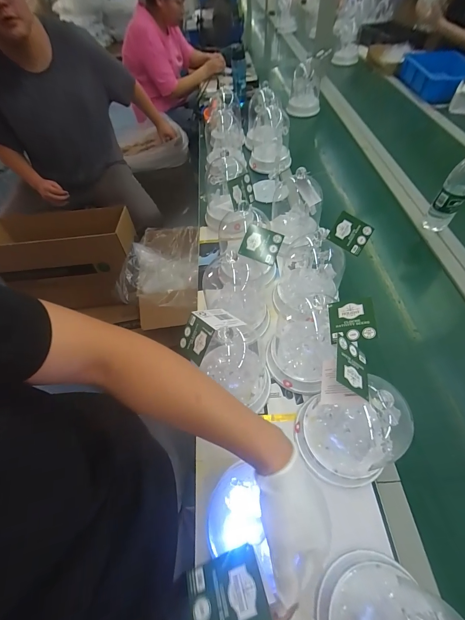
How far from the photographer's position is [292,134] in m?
1.419

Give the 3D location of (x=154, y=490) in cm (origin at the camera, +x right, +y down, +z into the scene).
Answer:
(-9.3, 21.3, 33.2)

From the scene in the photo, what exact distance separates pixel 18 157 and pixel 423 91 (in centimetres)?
190.1

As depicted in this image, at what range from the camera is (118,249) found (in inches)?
42.98

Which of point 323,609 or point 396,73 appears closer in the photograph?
point 323,609

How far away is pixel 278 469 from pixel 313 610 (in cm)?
28.0

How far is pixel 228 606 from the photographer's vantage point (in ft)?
0.832

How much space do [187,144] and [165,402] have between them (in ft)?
5.309

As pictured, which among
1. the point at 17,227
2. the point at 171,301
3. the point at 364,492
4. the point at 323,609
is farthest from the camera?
the point at 17,227

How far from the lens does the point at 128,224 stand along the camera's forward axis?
3.997 feet

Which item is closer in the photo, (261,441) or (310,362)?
(261,441)

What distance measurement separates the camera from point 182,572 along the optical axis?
0.426 m

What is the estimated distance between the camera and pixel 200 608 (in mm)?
256

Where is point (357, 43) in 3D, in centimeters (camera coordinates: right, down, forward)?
(84.2, -179.2, 188.9)

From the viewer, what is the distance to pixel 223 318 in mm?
467

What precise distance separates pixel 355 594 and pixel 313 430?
20.0 centimetres

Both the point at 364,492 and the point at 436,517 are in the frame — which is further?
the point at 436,517

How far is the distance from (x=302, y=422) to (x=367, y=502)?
0.151 metres

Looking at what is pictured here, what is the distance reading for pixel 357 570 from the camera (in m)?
0.378

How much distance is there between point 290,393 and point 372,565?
10.38 inches

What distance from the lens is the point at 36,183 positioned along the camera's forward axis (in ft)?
3.752

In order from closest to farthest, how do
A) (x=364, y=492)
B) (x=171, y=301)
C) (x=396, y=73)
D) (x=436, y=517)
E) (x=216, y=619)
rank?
(x=216, y=619)
(x=364, y=492)
(x=436, y=517)
(x=171, y=301)
(x=396, y=73)

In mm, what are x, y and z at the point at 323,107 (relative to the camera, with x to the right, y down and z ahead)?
(428, -950, 1316)
